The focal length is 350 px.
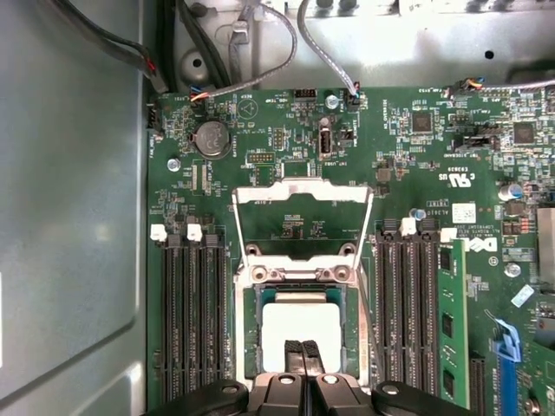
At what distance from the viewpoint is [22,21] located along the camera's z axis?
114 mm

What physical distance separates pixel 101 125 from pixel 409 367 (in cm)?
20.6

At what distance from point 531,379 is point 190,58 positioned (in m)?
0.266

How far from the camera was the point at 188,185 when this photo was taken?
0.204 m

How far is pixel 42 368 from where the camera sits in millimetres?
121

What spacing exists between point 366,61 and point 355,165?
0.072 m

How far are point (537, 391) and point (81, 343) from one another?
0.214m

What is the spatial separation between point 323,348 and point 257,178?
10.2cm

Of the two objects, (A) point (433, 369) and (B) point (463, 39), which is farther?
(B) point (463, 39)

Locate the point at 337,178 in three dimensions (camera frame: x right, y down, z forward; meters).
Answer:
(0.036, -0.020, 0.200)

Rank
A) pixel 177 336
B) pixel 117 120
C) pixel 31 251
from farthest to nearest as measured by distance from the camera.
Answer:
pixel 177 336 → pixel 117 120 → pixel 31 251

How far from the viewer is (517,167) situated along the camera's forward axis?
0.196 metres

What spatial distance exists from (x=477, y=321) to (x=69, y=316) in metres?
0.207

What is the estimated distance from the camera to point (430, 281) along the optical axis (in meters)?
0.193

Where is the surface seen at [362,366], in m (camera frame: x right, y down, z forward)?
(0.049, 0.087, 0.194)

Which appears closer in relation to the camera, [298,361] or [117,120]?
[298,361]

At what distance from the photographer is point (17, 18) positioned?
0.112 metres

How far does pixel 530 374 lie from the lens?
0.563 feet

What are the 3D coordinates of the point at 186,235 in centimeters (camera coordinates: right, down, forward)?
(-5.3, 1.3, 20.1)

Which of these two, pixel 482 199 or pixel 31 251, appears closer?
pixel 31 251

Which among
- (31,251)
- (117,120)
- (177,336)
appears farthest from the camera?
(177,336)

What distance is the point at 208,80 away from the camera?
8.77 inches

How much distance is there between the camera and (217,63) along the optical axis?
22.0cm
